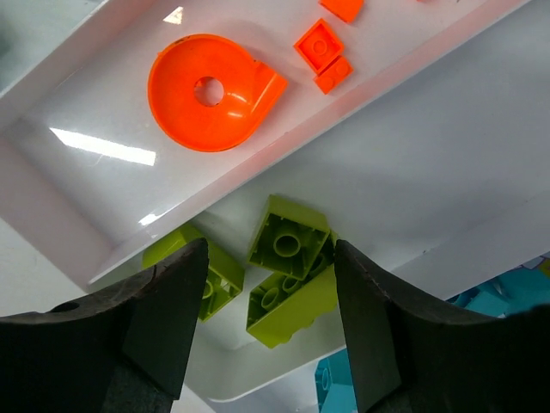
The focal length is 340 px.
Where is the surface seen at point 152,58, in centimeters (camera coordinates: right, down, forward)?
(-5.7, -6.5, 14.8)

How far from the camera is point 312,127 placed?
0.144 metres

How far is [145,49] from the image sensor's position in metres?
0.146

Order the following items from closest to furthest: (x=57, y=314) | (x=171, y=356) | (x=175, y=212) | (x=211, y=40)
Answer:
(x=57, y=314) < (x=171, y=356) < (x=211, y=40) < (x=175, y=212)

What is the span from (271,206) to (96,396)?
0.352 feet

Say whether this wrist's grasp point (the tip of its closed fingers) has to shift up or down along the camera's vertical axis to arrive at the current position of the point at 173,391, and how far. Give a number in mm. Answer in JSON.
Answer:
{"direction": "down", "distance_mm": 40}

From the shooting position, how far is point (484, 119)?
6.35 inches

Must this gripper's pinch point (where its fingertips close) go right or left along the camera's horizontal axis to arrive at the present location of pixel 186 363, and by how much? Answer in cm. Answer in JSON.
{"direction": "left", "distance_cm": 2.8}

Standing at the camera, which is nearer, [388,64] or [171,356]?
[171,356]

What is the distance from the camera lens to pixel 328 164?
171 mm

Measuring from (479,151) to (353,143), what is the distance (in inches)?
2.51

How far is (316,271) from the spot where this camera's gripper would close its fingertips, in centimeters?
3.2

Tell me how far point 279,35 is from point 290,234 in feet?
0.292

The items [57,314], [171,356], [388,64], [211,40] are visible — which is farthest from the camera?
[388,64]

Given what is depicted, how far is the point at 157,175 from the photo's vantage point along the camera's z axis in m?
0.171

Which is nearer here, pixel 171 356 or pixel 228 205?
pixel 171 356

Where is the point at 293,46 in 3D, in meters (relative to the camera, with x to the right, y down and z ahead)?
(0.005, -0.069, 0.146)

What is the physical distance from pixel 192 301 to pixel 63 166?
0.343ft

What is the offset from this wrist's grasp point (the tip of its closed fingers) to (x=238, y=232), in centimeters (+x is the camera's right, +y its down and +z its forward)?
(-1.8, -0.3, 3.7)

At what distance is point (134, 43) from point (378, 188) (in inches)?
5.25

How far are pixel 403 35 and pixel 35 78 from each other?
154mm

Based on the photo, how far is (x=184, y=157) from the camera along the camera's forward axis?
16.7 cm

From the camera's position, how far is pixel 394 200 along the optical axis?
179 mm

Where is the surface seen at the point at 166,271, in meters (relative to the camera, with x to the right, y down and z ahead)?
(-0.035, 0.020, 0.103)

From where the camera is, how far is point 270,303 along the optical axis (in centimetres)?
18.8

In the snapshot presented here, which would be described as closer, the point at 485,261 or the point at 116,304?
the point at 116,304

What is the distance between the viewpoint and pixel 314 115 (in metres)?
0.157
